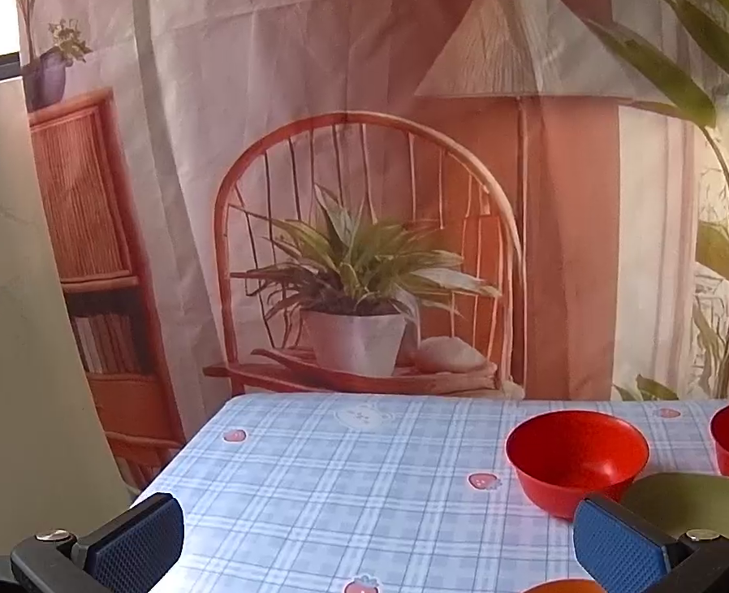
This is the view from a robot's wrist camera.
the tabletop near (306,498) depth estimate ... 19.2 inches
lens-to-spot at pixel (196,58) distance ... 26.8 inches
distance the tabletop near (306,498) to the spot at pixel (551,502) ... 8.0 inches
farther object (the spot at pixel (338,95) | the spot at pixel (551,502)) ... the spot at pixel (338,95)
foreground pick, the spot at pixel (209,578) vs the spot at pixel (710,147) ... the spot at pixel (209,578)
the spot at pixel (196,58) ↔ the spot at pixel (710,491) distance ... 27.6 inches
